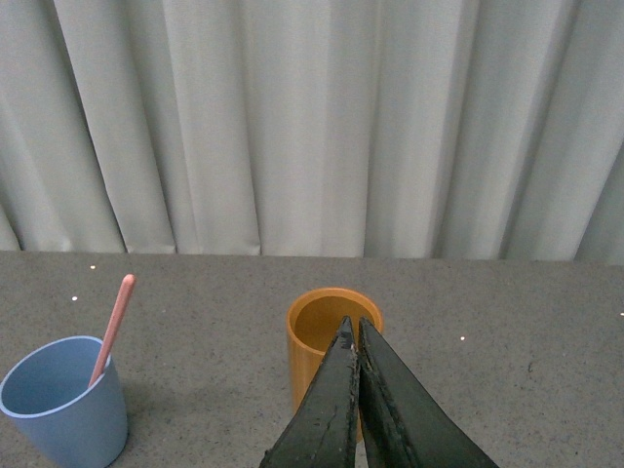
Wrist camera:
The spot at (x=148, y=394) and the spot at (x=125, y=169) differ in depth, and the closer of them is the spot at (x=148, y=394).
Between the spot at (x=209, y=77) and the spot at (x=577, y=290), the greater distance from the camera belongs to the spot at (x=577, y=290).
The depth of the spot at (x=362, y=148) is 55.5 cm.
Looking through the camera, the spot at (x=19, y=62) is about 49.2 cm away.
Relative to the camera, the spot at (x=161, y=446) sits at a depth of 36.0 cm.
